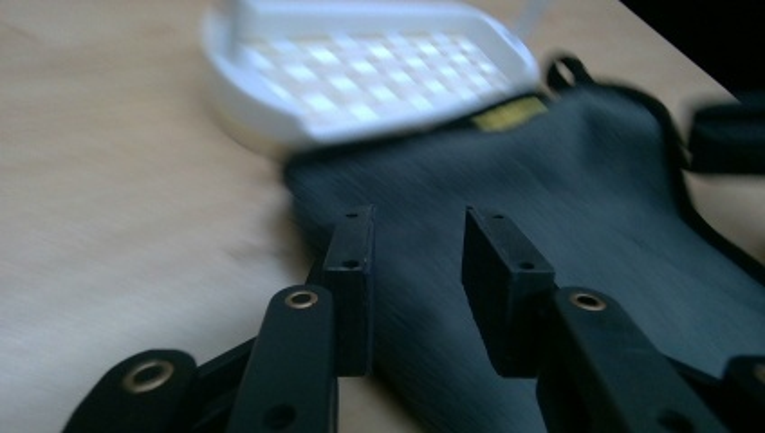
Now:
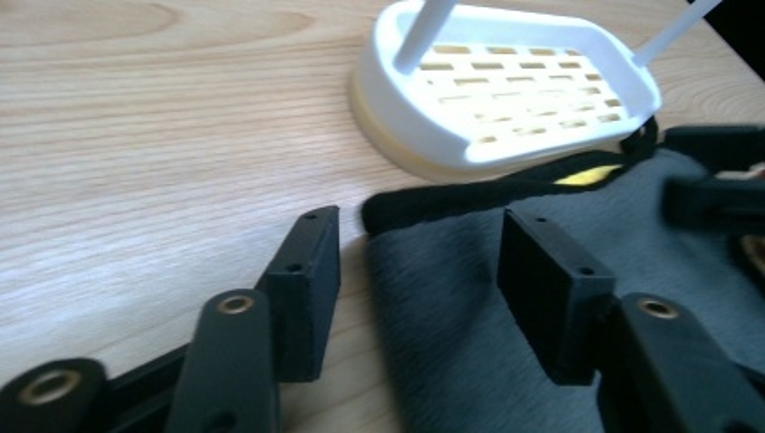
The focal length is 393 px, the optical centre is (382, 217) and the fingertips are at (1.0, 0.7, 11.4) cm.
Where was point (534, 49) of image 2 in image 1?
[406, 32]
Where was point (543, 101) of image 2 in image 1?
[408, 77]
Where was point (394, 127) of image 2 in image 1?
[235, 112]
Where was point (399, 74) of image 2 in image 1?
[229, 62]
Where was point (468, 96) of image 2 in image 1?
[317, 77]
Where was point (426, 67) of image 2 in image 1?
[268, 55]
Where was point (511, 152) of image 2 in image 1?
[358, 121]
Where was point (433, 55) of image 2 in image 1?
[285, 44]
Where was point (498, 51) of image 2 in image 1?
[363, 36]
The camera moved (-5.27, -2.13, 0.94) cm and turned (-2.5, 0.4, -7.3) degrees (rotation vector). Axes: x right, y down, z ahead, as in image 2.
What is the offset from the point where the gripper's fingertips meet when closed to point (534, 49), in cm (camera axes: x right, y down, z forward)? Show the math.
In image 1: (406, 32)
Lens distortion: small
Corrected for the turn = (406, 32) rotated by (2.5, -0.4, 7.3) degrees = (429, 15)
Disparity in x = 429 − 534 = -105 px
Pixels from centre = 429 − 382 = 47 px
Depth = (focal length × move right − pixels from centre × move ahead) ÷ disparity = (393 × (-5.27) − 47 × 0.94) ÷ (-105) = (-2071.11 − 44.18) ÷ (-105) = -2115.29 ÷ (-105) = 20.1 cm
Right of the camera = (x − centre x) × depth ÷ focal length = (534 − 382) × 20.1 ÷ 393 = 7.8 cm
Down from the camera = (y − centre y) × depth ÷ focal length = (49 − 217) × 20.1 ÷ 393 = -8.6 cm
From the fingertips = (right, down, depth) − fingertips = (7.8, -8.6, 20.1) − (1.0, 0.7, 11.4) = (6.8, -9.3, 8.7) cm
Would the fingertips close on that exact spot? no
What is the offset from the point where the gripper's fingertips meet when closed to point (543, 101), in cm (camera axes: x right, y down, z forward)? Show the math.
In image 1: (408, 77)
Lens distortion: small
Corrected for the turn = (408, 77) rotated by (2.5, -0.4, 7.3) degrees = (425, 62)
Disparity in x = 425 − 543 = -118 px
Pixels from centre = 425 − 382 = 43 px
Depth = (focal length × move right − pixels from centre × move ahead) ÷ disparity = (393 × (-5.27) − 43 × 0.94) ÷ (-118) = (-2071.11 − 40.42) ÷ (-118) = -2111.53 ÷ (-118) = 17.9 cm
Right of the camera = (x − centre x) × depth ÷ focal length = (543 − 382) × 17.9 ÷ 393 = 7.3 cm
Down from the camera = (y − centre y) × depth ÷ focal length = (101 − 217) × 17.9 ÷ 393 = -5.3 cm
From the fingertips = (right, down, depth) − fingertips = (7.3, -5.3, 17.9) − (1.0, 0.7, 11.4) = (6.3, -6.0, 6.5) cm
Would the fingertips close on that exact spot? no
